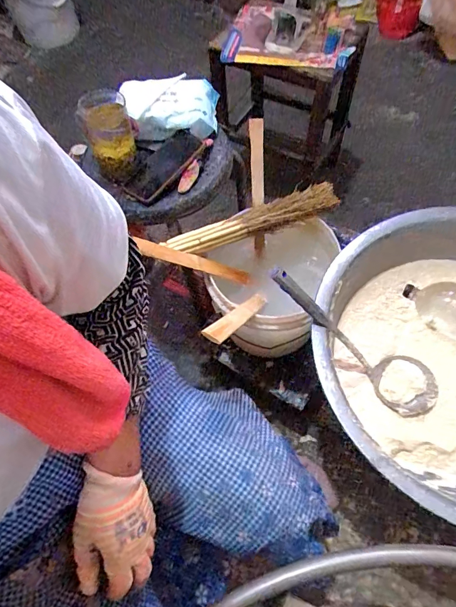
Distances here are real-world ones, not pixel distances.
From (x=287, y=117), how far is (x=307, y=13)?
342 mm

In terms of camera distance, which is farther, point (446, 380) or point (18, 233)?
point (446, 380)

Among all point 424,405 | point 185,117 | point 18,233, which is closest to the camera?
point 18,233

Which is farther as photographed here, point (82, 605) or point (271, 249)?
point (271, 249)

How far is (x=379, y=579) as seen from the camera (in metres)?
0.790

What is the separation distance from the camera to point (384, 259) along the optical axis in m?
0.903

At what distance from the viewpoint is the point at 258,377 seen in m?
0.883

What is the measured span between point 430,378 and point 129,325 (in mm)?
554

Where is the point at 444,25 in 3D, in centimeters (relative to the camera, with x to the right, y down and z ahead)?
(99.0, -127.4, 176.8)

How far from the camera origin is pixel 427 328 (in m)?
0.727

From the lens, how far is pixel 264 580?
389 mm

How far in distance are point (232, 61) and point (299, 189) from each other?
47.8 centimetres

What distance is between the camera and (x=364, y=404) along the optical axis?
68.2 cm

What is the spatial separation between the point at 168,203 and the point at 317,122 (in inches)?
31.92

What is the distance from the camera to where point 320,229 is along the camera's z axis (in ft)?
2.476

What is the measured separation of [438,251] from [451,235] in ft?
0.178

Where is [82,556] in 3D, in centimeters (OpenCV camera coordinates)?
(-15.3, 26.8, 40.9)

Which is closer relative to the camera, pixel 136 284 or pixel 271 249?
pixel 136 284

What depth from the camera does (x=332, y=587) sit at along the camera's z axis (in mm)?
776

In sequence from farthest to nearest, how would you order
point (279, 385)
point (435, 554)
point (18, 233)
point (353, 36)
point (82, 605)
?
point (353, 36)
point (279, 385)
point (82, 605)
point (435, 554)
point (18, 233)

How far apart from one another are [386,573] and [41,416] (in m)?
0.851

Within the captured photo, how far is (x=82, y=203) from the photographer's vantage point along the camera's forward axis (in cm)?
27.7

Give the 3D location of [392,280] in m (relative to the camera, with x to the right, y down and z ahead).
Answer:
(0.335, -0.047, 0.786)
